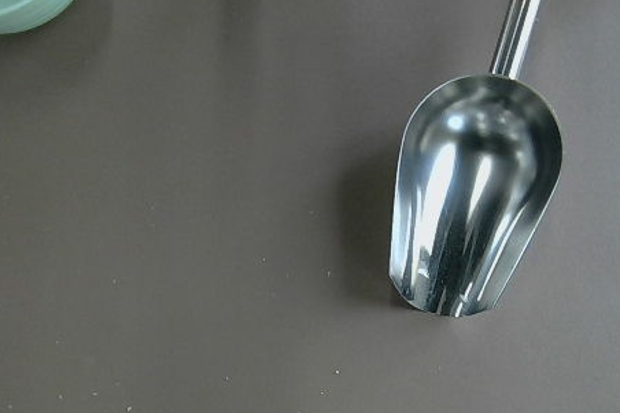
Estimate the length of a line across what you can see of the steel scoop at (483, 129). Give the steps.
Physical size ≈ 9.1 cm
Edges: (409, 120), (562, 139)
Size in pixels = √((562 - 409)² + (139 - 120)²) = 154 px
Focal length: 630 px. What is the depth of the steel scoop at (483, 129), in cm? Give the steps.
Depth = focal length × physical size / size in pixels = 630 × 9.1 / 154 = 37.2 cm
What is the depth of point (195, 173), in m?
0.424
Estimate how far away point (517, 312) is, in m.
0.406
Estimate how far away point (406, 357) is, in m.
0.403
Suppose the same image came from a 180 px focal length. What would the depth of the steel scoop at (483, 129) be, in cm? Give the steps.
Depth = focal length × physical size / size in pixels = 180 × 9.1 / 154 = 10.6 cm
